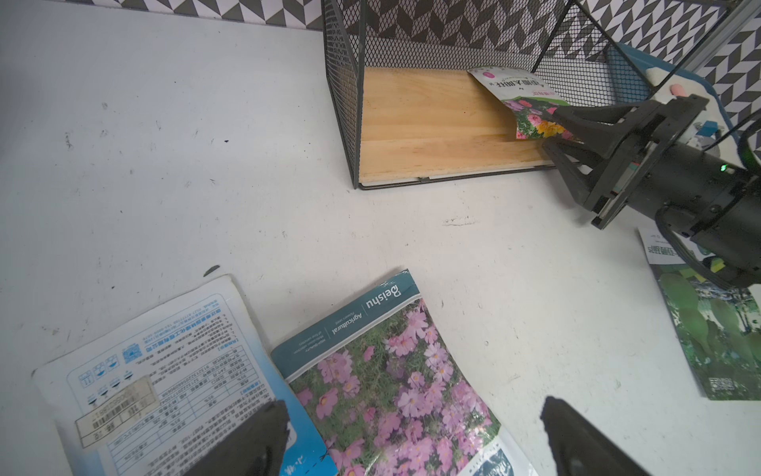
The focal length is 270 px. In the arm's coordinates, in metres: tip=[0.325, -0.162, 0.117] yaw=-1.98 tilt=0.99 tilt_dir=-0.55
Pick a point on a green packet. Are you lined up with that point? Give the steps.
Green packet: at (519, 88)
Where the gripper would land if lowered straight down: (370, 405)
Gap right in the picture ≈ 0.180 m
Gap up in the picture ≈ 0.349 m
Picture right, in the arm's axes = (cos(yaw), sin(yaw)) = (cos(-1.98), sin(-1.98)) = (-0.398, -0.917)
Picture up, in the arm's axes = (-sin(yaw), cos(yaw)) = (0.917, -0.398)
Move = gap right * picture right + gap up * picture up = 0.180 * (-0.398, -0.917) + 0.349 * (0.917, -0.398) = (0.248, -0.304) m
Target = tip + move = (0.325, -0.162) + (0.248, -0.304) = (0.573, -0.466) m
Distance to move = sqrt(0.248^2 + (-0.304)^2) = 0.392 m
Lined up (within 0.02 m)? 0.392 >= 0.02, so no
